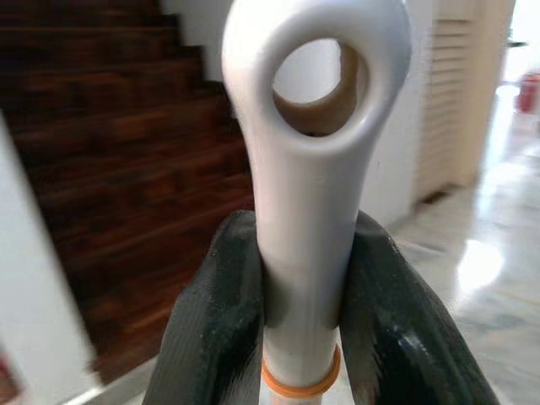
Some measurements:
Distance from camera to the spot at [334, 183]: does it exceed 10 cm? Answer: no
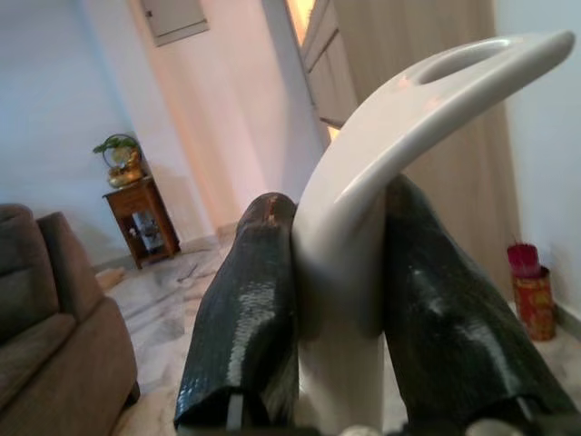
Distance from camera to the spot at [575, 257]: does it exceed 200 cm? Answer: no
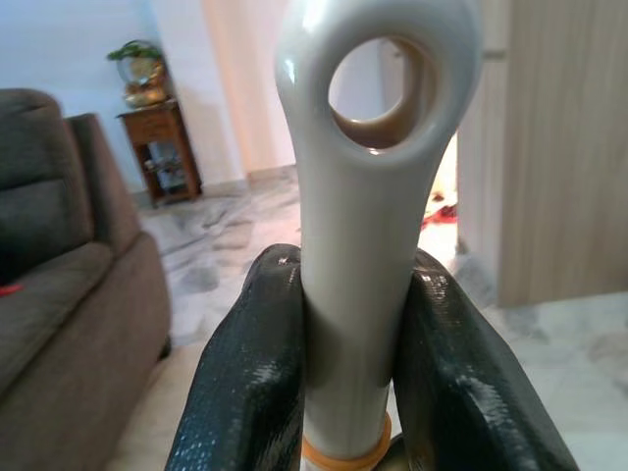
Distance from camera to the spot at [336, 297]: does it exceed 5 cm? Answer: yes
